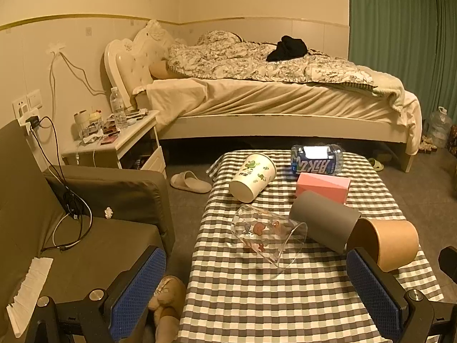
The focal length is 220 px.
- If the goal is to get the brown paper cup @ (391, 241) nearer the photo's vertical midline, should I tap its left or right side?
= right
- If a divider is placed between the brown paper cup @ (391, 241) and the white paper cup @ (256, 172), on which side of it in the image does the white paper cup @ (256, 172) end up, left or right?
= left
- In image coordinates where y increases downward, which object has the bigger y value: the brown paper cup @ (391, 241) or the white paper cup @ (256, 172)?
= the brown paper cup
